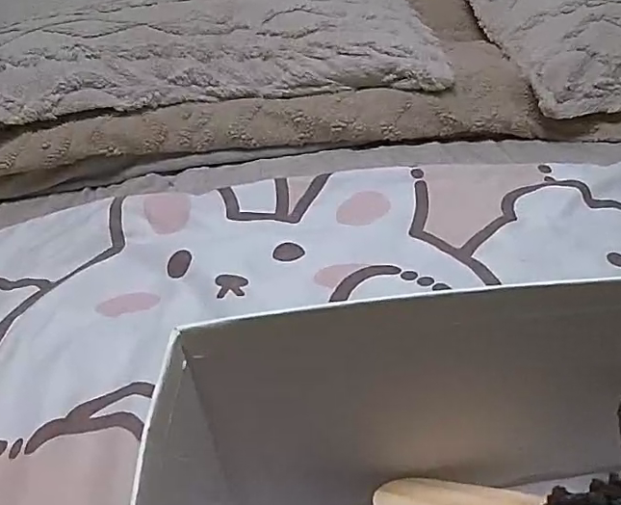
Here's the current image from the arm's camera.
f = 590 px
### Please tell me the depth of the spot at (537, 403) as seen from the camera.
22 cm

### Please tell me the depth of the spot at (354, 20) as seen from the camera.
70 cm

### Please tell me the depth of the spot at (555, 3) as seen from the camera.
72 cm

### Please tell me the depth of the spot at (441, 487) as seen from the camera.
23 cm

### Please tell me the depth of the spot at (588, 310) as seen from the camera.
20 cm

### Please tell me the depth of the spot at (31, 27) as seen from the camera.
65 cm

